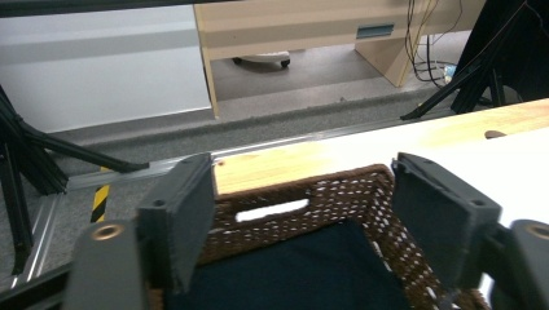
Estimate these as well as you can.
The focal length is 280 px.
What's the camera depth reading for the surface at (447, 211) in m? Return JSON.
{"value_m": 0.078}
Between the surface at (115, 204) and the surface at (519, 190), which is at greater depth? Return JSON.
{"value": "surface at (115, 204)"}
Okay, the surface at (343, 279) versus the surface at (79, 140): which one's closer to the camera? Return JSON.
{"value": "surface at (343, 279)"}
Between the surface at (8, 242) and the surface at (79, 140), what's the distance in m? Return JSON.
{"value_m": 0.561}
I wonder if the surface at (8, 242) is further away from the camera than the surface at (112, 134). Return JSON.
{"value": false}
